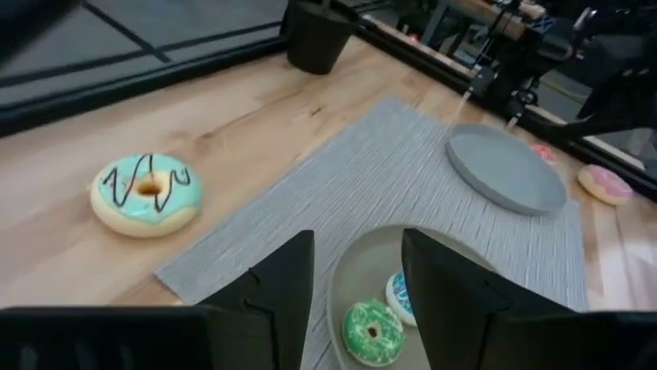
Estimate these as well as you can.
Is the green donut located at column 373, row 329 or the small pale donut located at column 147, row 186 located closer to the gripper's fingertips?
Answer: the green donut
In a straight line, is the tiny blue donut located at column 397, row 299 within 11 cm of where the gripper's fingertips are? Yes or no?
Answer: no
